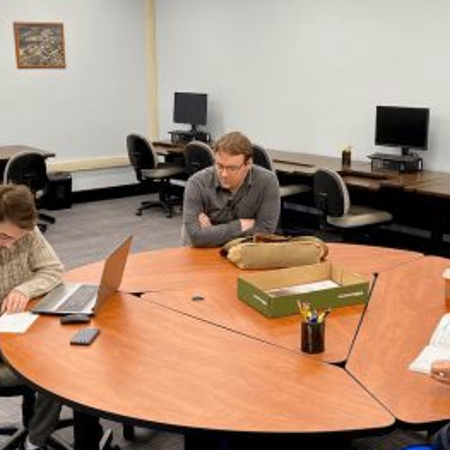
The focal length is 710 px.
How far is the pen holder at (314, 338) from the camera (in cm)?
210.7
